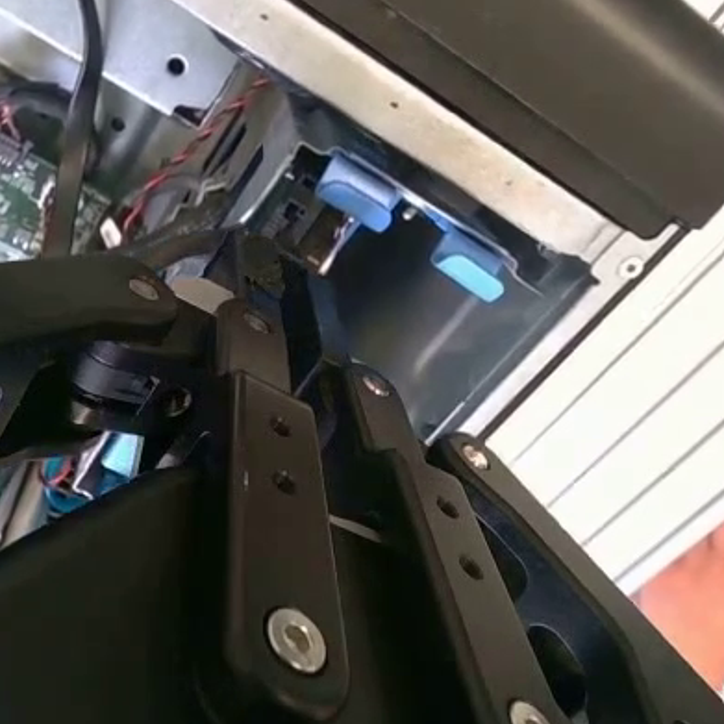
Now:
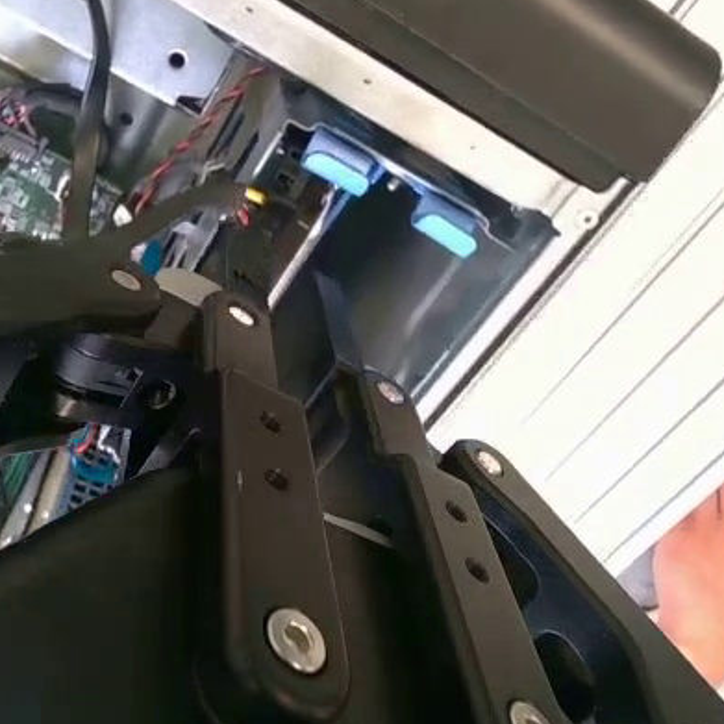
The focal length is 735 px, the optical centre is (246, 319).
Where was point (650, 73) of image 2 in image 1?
[714, 109]
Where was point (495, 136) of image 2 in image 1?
[534, 172]
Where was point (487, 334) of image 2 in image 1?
[509, 386]
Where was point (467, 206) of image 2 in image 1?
[494, 245]
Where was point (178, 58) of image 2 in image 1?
[178, 64]
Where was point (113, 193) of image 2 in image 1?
[101, 203]
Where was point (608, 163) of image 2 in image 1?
[659, 208]
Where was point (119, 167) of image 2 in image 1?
[108, 175]
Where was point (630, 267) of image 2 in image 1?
[639, 299]
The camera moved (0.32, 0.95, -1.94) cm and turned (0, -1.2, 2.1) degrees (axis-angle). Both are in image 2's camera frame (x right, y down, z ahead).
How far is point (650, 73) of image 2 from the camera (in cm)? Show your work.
In image 1: (714, 109)
Lens distortion: small
Without the rotation = (714, 109) rotated by (0, 1.2, -2.1) degrees = (728, 89)
Shift in x = 728 - 650 = 78 px
Pixels from centre = 728 - 246 = 482 px
Depth = (focal length * move right - pixels from centre * move ahead) / shift = (735 * 0.32 - 482 * (-1.94)) / 78 = (235.2 - (-935.08)) / 78 = 1170.28 / 78 = 15.0 cm
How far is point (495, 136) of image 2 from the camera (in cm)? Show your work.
In image 1: (534, 172)
Lens distortion: small
Without the rotation = (534, 172) rotated by (0, 1.2, -2.1) degrees = (546, 160)
Shift in x = 546 - 495 = 51 px
Pixels from centre = 546 - 246 = 300 px
Depth = (focal length * move right - pixels from centre * move ahead) / shift = (735 * 0.32 - 300 * (-1.94)) / 51 = (235.2 - (-582)) / 51 = 817.2 / 51 = 16.0 cm
